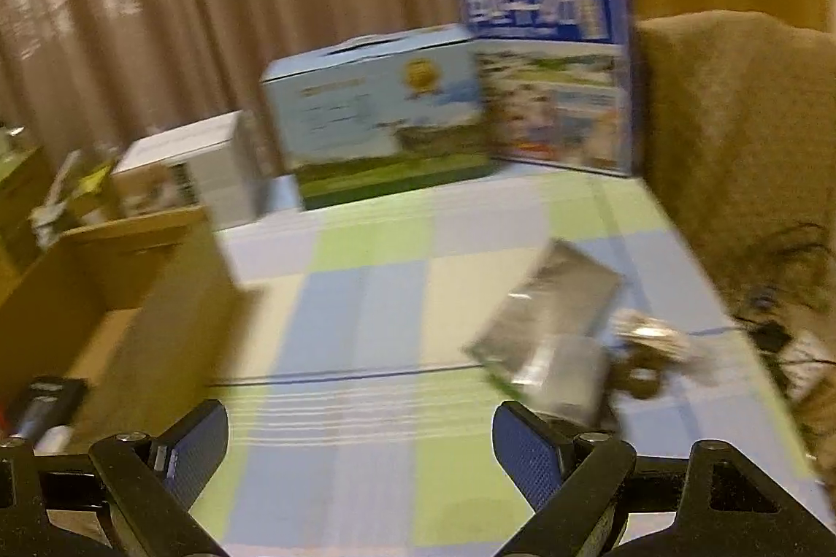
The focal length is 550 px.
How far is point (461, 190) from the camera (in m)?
0.73
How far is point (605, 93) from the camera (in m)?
0.61
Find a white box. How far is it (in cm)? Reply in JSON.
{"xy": [206, 161], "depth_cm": 71.5}
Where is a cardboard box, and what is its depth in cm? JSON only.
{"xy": [372, 115], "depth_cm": 68.9}
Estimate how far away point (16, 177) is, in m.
1.21
